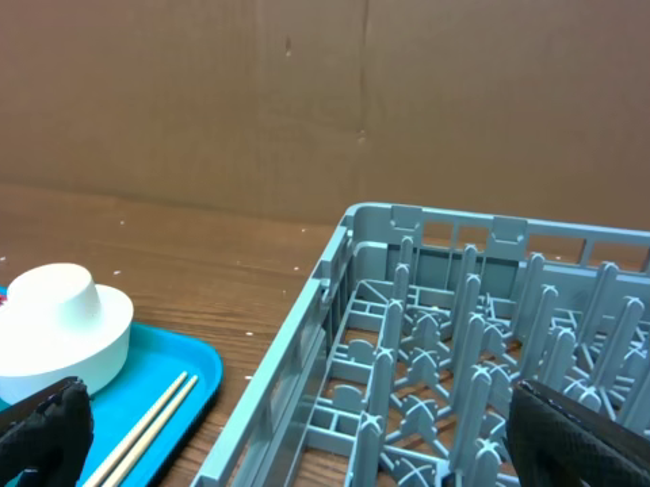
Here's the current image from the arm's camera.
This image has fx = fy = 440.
Reading the photo right to left like a line of Arabic text, do you come to the teal tray at x=164, y=352 before or after the photo's centre? -> After.
A puck slides from the teal tray at x=164, y=352 horizontally toward the left border of the image. Will it go over the image's central vertical line? -> No.
